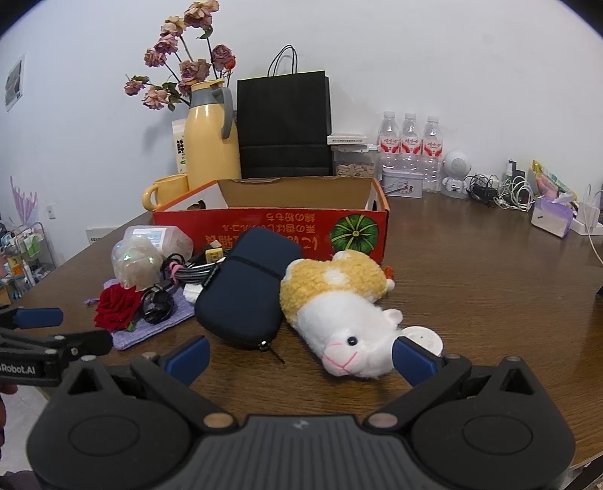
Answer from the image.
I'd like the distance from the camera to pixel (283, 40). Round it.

About 24 in

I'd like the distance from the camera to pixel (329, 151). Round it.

About 26 in

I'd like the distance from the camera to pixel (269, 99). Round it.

About 25 in

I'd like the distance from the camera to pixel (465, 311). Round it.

About 10 in

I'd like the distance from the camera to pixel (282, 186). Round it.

About 21 in

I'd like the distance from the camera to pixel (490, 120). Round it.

About 24 in

